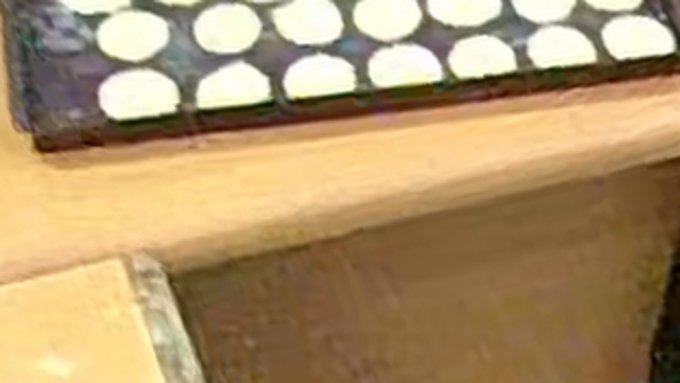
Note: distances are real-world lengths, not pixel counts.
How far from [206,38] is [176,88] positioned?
0.047 meters

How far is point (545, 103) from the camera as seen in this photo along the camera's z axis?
87.7cm

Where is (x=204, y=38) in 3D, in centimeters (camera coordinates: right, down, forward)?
(-7.3, -8.3, 92.6)

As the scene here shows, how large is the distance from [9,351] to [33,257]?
0.059 metres

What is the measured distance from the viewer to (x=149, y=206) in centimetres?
83.9

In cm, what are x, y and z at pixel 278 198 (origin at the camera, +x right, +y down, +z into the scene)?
(-3.0, 0.3, 84.8)

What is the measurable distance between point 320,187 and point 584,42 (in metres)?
0.177

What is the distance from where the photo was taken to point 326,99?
88.8 centimetres

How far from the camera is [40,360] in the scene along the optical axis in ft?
2.553

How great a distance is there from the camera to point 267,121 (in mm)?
880

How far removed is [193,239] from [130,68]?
114 mm

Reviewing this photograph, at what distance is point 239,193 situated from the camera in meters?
0.846

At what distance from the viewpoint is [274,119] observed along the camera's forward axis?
88.2 cm

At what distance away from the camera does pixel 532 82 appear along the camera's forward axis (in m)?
0.898

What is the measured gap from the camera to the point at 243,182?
0.849 meters

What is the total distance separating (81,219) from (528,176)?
0.223 meters

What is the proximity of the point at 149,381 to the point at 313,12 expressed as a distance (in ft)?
0.871

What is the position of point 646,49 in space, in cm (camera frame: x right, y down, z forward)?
(16.8, -7.8, 92.1)
